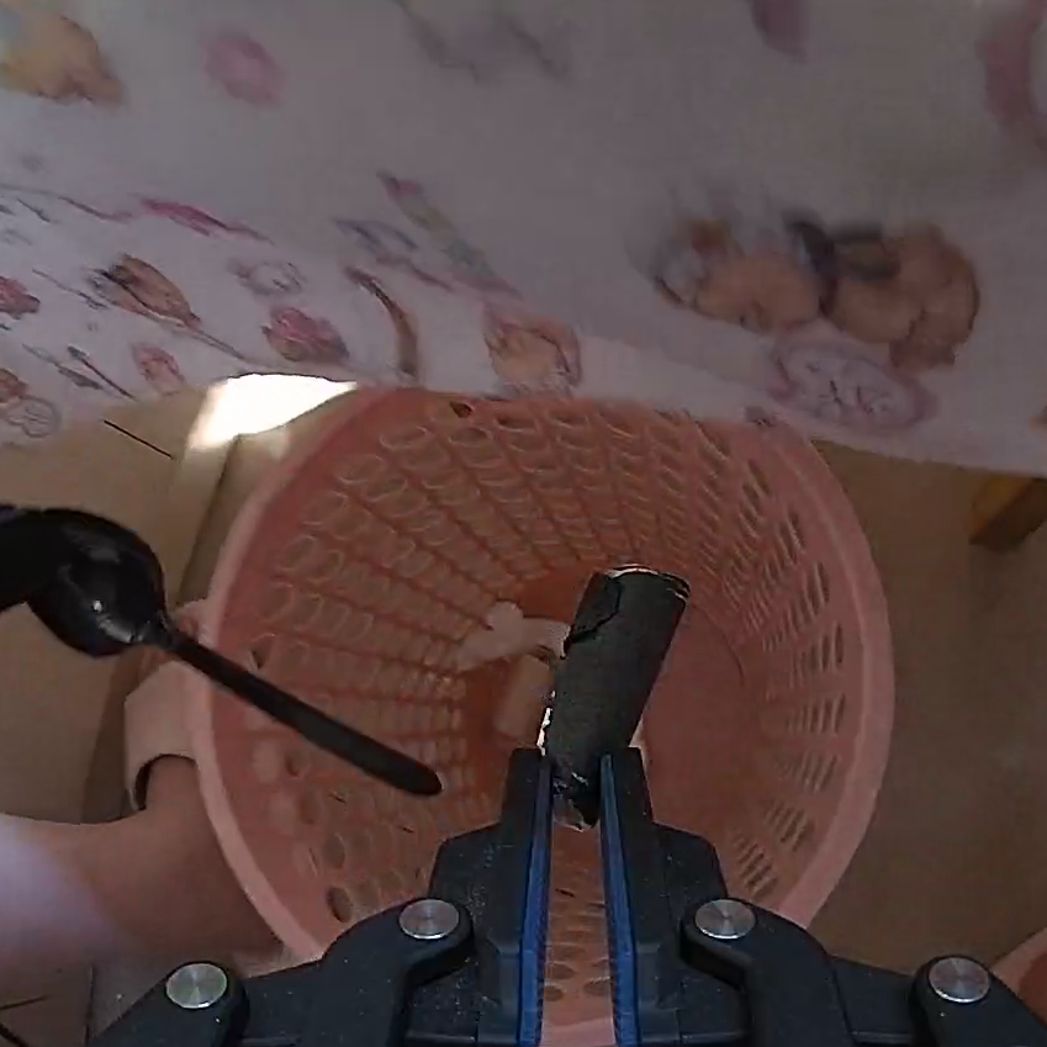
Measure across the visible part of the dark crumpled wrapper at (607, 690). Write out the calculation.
Actual span: about 1.7 cm
Endpoints: (555, 670), (646, 706)
Apparent span = sqrt((646 - 555)^2 + (706 - 670)^2) = 98 px
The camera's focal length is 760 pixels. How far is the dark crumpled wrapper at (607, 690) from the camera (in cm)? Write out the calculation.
Distance from the camera = focal length * actual span / apparent span = 760 * 1.7 / 98 = 13.2 cm
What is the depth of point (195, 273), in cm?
14.4
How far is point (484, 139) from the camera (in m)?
0.06
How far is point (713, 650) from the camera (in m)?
0.43
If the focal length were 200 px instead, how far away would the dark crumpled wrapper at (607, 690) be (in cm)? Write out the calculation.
Distance from the camera = focal length * actual span / apparent span = 200 * 1.7 / 98 = 3.5 cm
